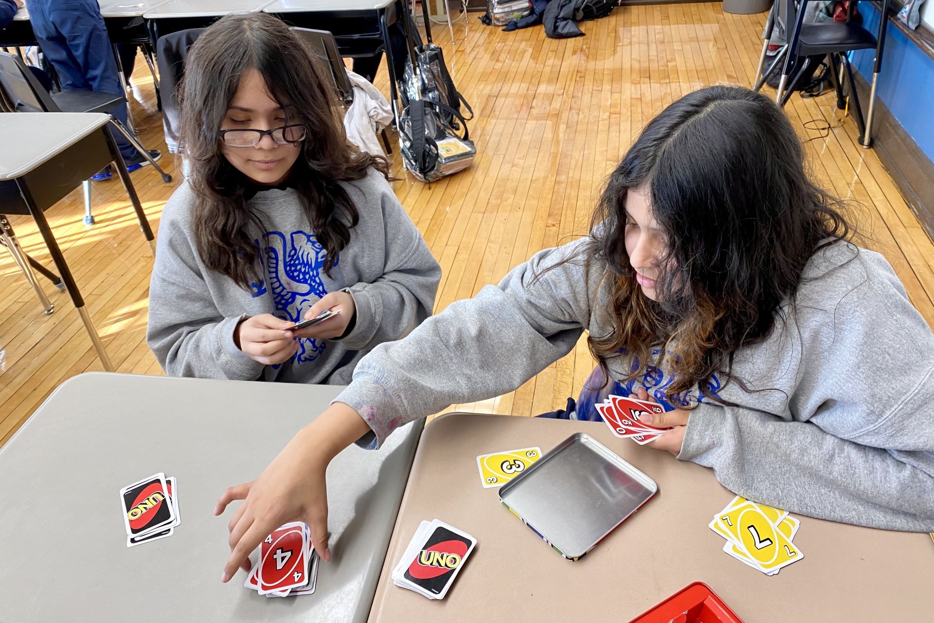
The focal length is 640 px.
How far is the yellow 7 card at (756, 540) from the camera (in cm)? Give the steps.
Opposite edges: (716, 514), (802, 558)
Physical size ≈ 11.3 cm
Size in the image = √((802 - 716)² + (558 - 514)²) = 97 px
Distance = focal length · physical size / size in the image = 640 · 11.3 / 97 = 74.6 cm
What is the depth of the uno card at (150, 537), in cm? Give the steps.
Opposite edges: (126, 543), (173, 531)
Physical size ≈ 6.2 cm
Size in the image = √((173 - 126)² + (543 - 531)²) = 49 px
Distance = focal length · physical size / size in the image = 640 · 6.2 / 49 = 81.0 cm
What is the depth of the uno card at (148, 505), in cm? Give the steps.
Opposite edges: (123, 511), (170, 496)
Physical size ≈ 6.6 cm
Size in the image = √((170 - 123)² + (511 - 496)²) = 49 px
Distance = focal length · physical size / size in the image = 640 · 6.6 / 49 = 86.2 cm
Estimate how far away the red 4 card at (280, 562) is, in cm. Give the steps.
Opposite edges: (285, 523), (285, 591)
Physical size ≈ 8.2 cm
Size in the image = 591 - 523 = 68 px
Distance = focal length · physical size / size in the image = 640 · 8.2 / 68 = 77.2 cm
